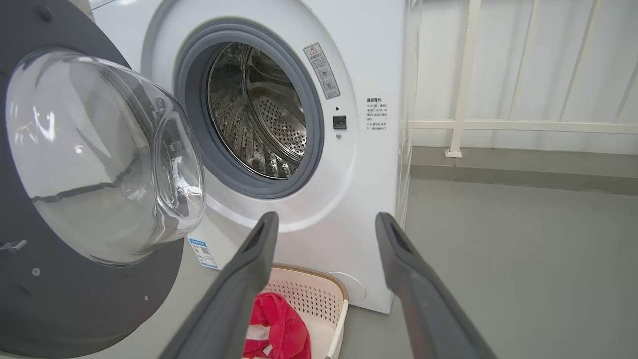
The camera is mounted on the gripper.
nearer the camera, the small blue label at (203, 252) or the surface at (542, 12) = the small blue label at (203, 252)
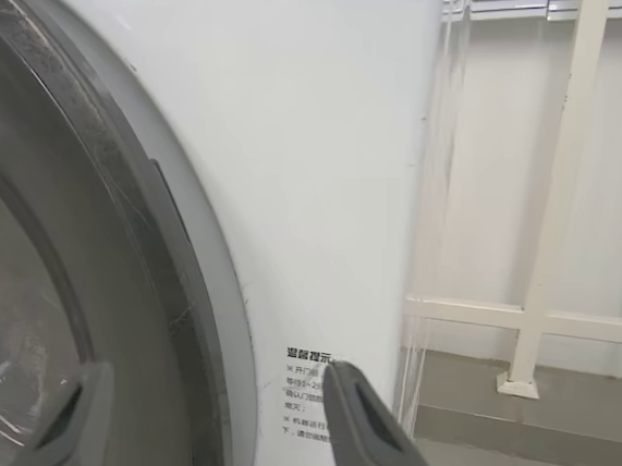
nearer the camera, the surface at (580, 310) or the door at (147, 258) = the door at (147, 258)
